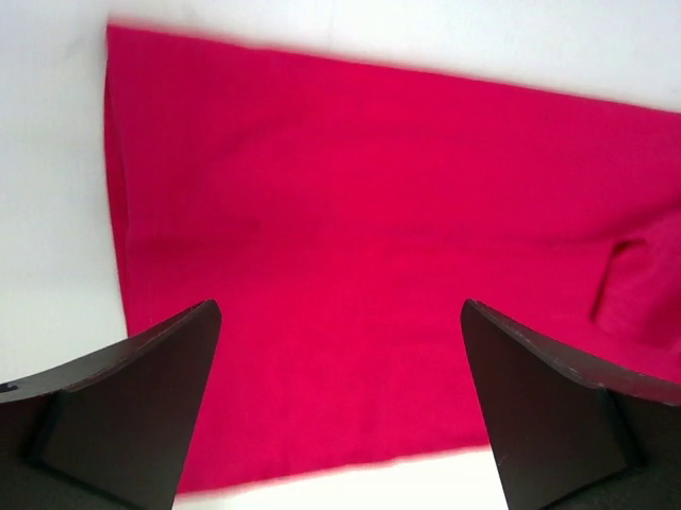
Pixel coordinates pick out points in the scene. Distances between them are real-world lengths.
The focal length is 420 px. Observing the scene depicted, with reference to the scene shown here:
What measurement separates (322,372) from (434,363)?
0.319 ft

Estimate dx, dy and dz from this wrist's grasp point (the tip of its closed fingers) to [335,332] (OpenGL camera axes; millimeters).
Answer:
(6, -36, -176)

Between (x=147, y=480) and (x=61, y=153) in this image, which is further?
(x=61, y=153)

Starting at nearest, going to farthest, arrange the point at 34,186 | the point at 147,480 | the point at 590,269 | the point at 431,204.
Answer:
the point at 147,480, the point at 34,186, the point at 431,204, the point at 590,269

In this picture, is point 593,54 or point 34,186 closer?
point 34,186

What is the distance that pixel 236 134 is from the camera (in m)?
0.280

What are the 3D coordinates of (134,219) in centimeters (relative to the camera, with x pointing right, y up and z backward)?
(-12.8, 3.0, -27.4)

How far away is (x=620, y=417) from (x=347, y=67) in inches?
11.06

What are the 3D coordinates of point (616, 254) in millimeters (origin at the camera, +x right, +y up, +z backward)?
(263, 9, -370)

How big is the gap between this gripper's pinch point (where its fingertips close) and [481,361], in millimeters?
55

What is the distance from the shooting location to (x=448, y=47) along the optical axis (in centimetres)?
30.4

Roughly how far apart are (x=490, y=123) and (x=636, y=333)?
257 millimetres

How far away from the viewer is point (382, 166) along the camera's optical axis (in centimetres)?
30.7

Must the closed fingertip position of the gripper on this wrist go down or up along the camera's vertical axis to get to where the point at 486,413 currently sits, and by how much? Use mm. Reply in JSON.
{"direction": "down", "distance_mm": 28}

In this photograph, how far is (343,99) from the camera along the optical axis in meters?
0.292

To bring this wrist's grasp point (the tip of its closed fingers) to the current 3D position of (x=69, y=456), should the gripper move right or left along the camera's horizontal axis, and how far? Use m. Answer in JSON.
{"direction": "left", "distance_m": 0.042}

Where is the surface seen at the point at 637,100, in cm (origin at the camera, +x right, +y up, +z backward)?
(26.7, 14.2, -34.6)

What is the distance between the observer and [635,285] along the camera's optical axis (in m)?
0.376

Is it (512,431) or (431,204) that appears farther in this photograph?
(431,204)

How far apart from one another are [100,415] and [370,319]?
0.862 feet

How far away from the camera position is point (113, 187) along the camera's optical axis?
0.271m

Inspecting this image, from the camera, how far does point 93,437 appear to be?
7.7cm

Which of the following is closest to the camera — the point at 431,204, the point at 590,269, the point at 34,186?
the point at 34,186

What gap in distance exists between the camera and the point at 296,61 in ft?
0.922

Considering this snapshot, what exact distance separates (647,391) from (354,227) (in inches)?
9.92

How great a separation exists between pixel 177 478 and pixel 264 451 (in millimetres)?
239

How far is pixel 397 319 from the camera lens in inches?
13.22
